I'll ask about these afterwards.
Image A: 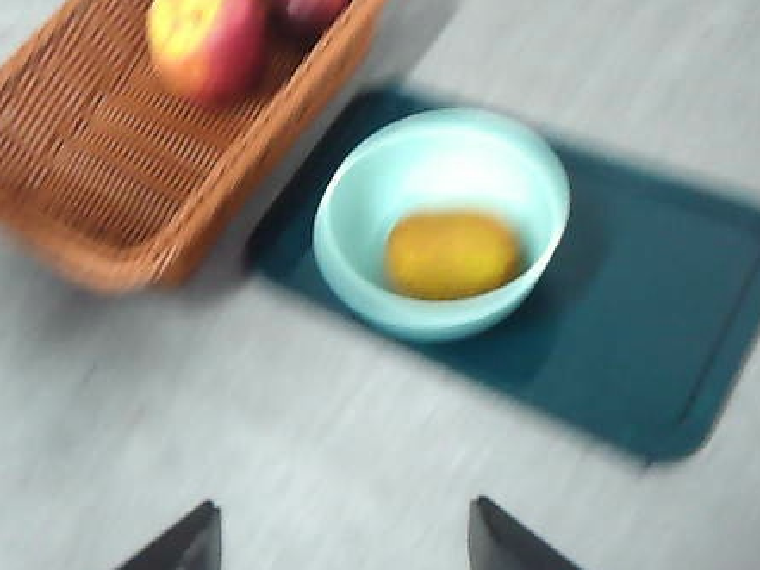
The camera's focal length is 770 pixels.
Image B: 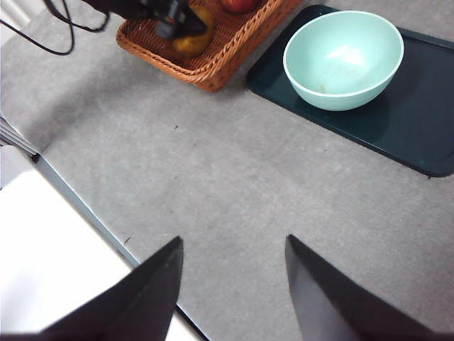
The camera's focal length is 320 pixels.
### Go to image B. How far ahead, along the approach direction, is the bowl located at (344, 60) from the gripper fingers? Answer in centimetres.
31.2 cm

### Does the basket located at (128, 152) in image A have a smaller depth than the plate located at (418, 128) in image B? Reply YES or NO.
NO

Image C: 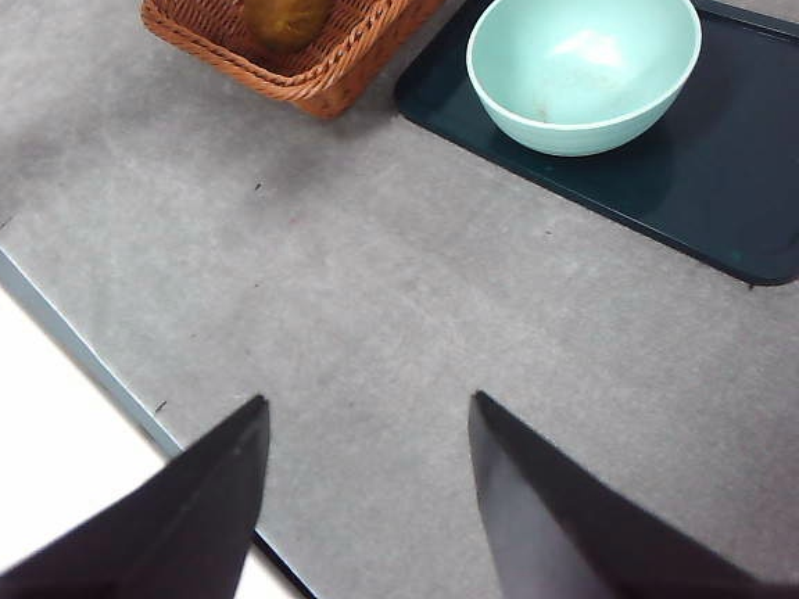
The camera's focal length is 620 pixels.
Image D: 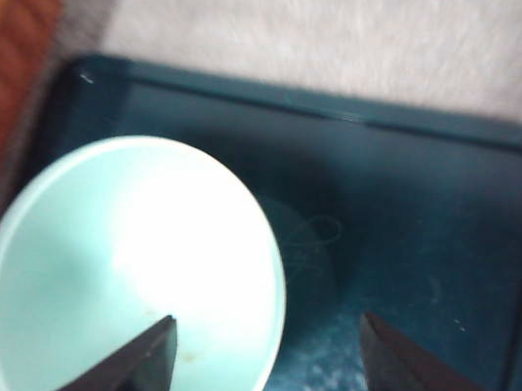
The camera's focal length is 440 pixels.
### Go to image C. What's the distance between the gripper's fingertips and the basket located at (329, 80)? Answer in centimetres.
29.2 cm

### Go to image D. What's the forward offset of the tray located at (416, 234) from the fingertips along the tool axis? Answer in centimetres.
7.0 cm

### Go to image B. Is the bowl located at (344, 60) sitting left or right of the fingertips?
right

